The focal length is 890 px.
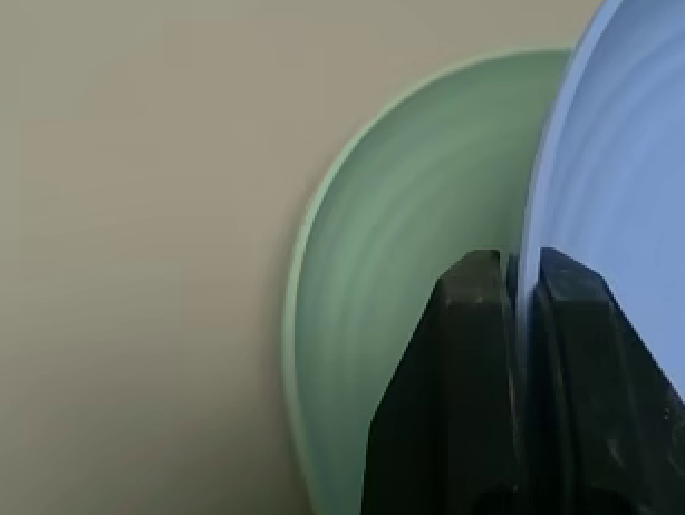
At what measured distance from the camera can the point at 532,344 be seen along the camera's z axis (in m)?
0.106

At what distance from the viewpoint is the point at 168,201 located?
0.737ft

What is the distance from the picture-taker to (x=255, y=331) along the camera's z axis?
0.210m

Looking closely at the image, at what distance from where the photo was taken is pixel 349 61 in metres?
0.260

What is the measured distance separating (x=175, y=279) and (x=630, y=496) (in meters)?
0.153

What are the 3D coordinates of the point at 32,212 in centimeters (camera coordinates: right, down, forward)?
(-7.2, -1.1, 21.6)

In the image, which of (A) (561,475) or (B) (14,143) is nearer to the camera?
(A) (561,475)

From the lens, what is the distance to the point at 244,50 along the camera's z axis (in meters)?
0.255

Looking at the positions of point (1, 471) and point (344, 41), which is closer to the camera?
point (1, 471)

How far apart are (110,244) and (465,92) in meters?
0.099

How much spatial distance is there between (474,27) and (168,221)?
0.121 metres

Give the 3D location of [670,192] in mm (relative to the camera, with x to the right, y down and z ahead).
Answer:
(60, -12, 153)

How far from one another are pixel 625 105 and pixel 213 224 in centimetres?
11.1

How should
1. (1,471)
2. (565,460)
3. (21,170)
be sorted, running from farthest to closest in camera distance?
(21,170) → (1,471) → (565,460)

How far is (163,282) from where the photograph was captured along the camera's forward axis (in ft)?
0.699

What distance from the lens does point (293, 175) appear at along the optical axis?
0.772 ft

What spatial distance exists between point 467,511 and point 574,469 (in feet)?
0.039

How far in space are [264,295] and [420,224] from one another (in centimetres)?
4.3

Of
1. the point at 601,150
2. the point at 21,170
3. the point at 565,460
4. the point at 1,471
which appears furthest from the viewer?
the point at 21,170

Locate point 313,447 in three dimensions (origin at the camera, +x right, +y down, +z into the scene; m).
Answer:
(-0.005, 0.038, 0.182)

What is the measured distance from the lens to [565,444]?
0.084 meters

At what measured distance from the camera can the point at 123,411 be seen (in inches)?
7.71

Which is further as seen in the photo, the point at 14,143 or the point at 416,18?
the point at 416,18
